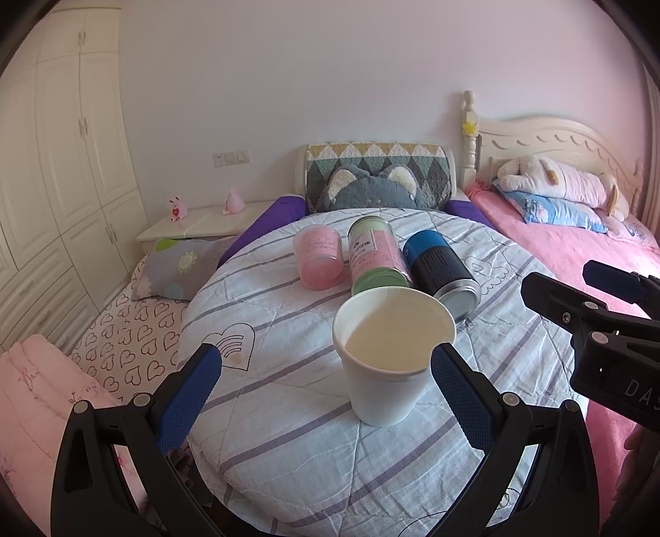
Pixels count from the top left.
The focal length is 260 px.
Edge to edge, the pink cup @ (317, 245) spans 5.7 centimetres.
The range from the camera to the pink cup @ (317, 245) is 31.2 centimetres.
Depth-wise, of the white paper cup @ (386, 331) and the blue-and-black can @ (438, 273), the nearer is the white paper cup.
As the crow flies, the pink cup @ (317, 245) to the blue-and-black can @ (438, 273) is 14.8 centimetres.
